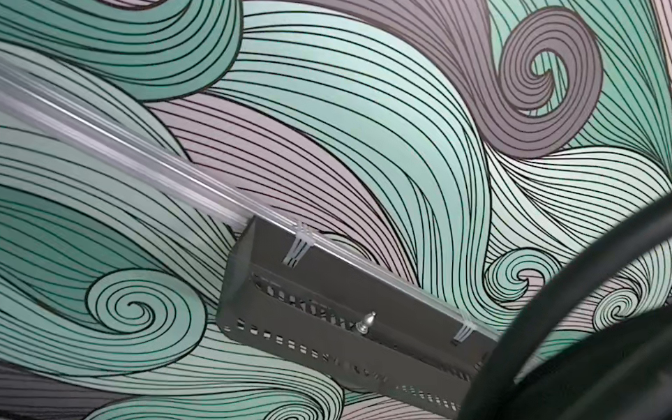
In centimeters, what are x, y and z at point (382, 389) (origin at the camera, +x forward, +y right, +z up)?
(54.2, 5.7, -19.7)

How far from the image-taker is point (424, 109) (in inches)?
21.83

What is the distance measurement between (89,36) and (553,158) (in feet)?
1.715

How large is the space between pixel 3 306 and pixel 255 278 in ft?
1.134

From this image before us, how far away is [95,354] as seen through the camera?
68.9cm

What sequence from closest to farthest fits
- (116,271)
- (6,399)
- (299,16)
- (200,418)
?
(299,16) < (116,271) < (6,399) < (200,418)

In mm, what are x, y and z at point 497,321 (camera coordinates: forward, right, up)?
(719, 265, -170)

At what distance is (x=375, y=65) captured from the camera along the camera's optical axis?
1.737 ft

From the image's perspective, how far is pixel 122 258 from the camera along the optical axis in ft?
2.069

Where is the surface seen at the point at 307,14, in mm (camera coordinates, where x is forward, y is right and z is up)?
(506, -22, 184)

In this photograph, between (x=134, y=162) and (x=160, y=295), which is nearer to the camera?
(x=134, y=162)

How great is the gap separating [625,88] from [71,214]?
2.210 ft

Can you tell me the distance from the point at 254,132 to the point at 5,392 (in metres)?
0.453

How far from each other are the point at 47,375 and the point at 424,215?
0.516m

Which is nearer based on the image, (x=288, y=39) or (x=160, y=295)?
(x=288, y=39)

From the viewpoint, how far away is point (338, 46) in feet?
1.707

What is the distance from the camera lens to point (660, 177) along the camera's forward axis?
0.613 metres

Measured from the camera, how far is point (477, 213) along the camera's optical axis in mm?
625

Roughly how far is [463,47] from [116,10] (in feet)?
1.108

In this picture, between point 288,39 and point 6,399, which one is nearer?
point 288,39

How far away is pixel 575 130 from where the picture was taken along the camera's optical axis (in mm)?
574

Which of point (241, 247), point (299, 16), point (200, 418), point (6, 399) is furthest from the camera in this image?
point (200, 418)

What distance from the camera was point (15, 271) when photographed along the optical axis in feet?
2.059
